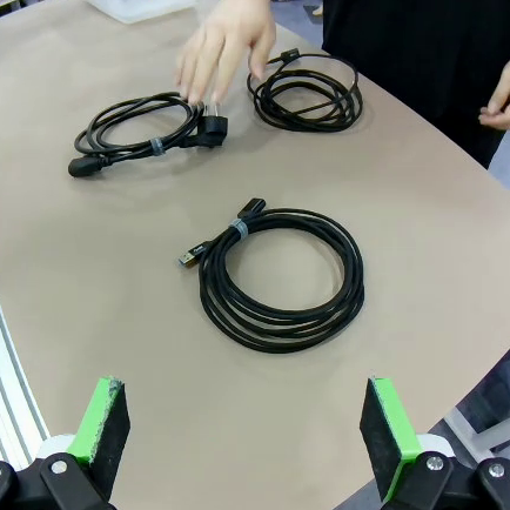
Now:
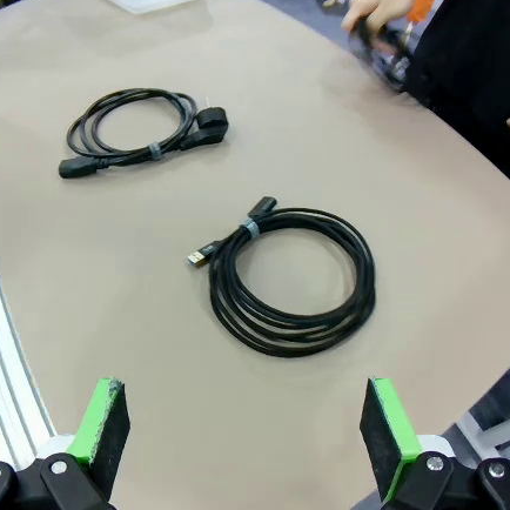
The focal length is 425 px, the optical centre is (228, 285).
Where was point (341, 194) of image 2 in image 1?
[328, 195]
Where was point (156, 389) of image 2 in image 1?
[148, 387]
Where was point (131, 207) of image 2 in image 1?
[122, 210]
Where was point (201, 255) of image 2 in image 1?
[191, 255]
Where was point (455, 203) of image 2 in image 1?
[441, 202]
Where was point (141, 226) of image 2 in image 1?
[132, 228]
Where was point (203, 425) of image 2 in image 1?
[196, 422]
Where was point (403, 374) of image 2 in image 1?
[394, 368]
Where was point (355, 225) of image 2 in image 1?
[343, 224]
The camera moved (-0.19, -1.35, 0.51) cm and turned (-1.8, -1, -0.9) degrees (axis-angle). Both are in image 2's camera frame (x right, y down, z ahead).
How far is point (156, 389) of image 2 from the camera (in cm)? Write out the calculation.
In image 1: (148, 387)
Lens distortion: small
Without the rotation = (148, 387) rotated by (1.8, 1, 0.9) degrees = (155, 371)
Shift in y = 371 - 389 = -18 px
Pixels from centre = 371 - 285 = 86 px
Depth = (focal length × move down - pixels from centre × move ahead) / shift = (425 × (-1.35) - 86 × 0.51) / (-18) = (-573.75 - 43.86) / (-18) = -617.61 / (-18) = 34.3 cm
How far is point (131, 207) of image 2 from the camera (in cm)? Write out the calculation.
In image 1: (122, 210)
Lens distortion: small
Without the rotation = (122, 210) rotated by (1.8, 1, 0.9) degrees = (131, 195)
Shift in y = 195 - 207 = -12 px
Pixels from centre = 195 - 285 = -90 px
Depth = (focal length × move down - pixels from centre × move ahead) / shift = (425 × (-1.35) - (-90) × 0.51) / (-12) = (-573.75 - (-45.9)) / (-12) = -527.85 / (-12) = 44.0 cm
